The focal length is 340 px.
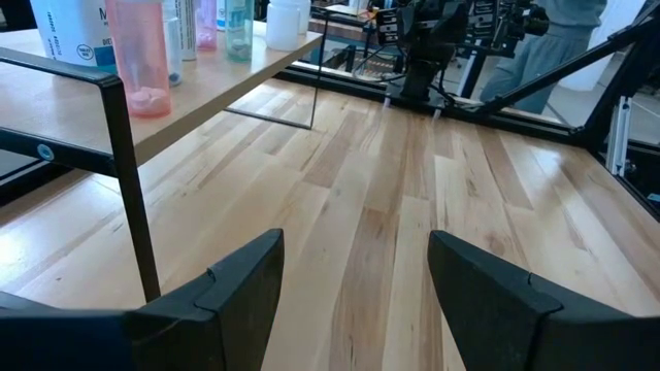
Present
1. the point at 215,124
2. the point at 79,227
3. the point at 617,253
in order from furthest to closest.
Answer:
1. the point at 215,124
2. the point at 617,253
3. the point at 79,227

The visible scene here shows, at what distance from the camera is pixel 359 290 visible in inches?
11.41

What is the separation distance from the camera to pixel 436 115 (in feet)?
2.275

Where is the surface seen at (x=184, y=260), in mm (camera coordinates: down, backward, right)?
(62, -286, -127)

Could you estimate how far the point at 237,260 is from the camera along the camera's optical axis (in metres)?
0.080

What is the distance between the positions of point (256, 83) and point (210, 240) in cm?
14.8

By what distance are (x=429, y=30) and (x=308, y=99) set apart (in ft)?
0.838

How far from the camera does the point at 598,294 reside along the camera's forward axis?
0.329 meters

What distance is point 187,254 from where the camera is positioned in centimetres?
29.2

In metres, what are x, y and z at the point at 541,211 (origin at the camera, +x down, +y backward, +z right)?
(0.031, -0.444, 0.281)

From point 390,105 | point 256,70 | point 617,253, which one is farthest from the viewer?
point 390,105

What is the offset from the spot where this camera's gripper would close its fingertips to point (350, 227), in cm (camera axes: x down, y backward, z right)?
(2.2, -24.8, 0.9)

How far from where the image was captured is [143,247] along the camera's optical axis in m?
0.166

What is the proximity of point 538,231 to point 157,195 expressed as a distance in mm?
442

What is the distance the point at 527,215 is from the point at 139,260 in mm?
437

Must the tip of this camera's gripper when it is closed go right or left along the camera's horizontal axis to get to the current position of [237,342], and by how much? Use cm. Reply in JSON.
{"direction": "left", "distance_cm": 2.9}

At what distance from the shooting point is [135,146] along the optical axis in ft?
0.504

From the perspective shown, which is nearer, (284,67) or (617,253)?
(284,67)

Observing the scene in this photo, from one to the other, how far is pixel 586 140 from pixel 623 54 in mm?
165

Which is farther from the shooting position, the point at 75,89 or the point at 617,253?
the point at 617,253

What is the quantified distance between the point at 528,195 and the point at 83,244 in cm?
53.4

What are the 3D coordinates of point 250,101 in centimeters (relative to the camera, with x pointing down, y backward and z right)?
(-15.9, -61.1, -15.0)

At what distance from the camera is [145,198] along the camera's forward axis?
0.344 meters

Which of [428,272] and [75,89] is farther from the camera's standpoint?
[428,272]

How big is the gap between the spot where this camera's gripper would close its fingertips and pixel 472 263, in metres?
0.038

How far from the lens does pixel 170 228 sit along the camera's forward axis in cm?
31.5

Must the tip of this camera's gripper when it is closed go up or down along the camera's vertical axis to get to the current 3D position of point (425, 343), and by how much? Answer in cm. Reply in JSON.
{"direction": "down", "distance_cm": 10.1}
